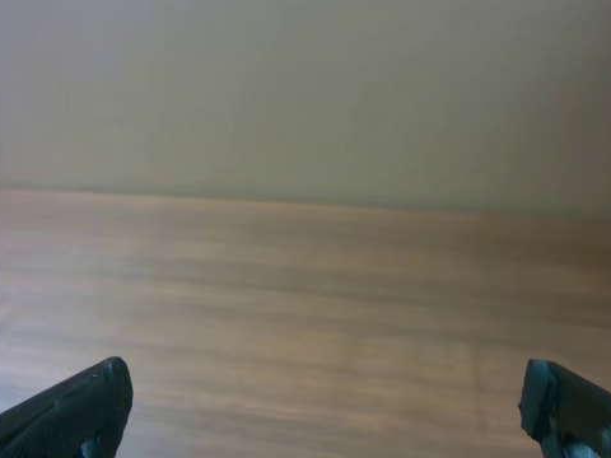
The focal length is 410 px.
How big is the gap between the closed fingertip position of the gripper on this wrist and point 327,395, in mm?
245

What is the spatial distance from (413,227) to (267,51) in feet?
1.03

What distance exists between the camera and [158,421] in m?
0.31

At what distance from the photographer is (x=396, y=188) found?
2.054ft

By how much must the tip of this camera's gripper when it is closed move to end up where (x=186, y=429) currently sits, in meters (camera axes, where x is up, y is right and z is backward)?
(-0.109, -0.091, -0.207)

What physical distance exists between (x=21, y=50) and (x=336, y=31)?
47.5 cm

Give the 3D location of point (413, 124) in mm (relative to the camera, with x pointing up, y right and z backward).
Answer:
(149, 154, -577)

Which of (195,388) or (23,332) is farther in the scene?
(23,332)

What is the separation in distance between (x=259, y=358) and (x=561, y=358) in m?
0.26

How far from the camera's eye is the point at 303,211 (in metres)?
0.62

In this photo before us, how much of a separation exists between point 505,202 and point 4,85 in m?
0.80

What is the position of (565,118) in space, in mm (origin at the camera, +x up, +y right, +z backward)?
(149, 352, -531)

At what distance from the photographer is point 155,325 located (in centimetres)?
40.4

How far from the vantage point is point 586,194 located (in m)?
0.57

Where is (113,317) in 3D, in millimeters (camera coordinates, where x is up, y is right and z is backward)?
(-87, -187, -417)

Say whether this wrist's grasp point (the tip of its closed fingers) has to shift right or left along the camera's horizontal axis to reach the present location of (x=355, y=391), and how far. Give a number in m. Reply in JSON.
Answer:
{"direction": "right", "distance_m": 0.034}

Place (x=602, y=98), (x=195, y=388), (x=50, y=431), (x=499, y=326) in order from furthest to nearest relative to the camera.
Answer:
(x=602, y=98) → (x=499, y=326) → (x=195, y=388) → (x=50, y=431)

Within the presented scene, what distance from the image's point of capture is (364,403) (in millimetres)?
311

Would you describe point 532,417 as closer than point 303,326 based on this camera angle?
Yes

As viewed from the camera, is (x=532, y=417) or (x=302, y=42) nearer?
(x=532, y=417)

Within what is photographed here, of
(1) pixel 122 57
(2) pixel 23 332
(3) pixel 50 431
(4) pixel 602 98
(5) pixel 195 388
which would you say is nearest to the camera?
(3) pixel 50 431

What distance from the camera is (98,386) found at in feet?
0.28

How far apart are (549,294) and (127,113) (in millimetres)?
632

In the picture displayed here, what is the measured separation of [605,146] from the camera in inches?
21.09

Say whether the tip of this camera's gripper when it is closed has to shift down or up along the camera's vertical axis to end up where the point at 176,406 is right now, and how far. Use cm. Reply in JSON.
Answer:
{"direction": "down", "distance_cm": 10.0}

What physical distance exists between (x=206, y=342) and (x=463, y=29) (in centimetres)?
47.8

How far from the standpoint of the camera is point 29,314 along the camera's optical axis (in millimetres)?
428
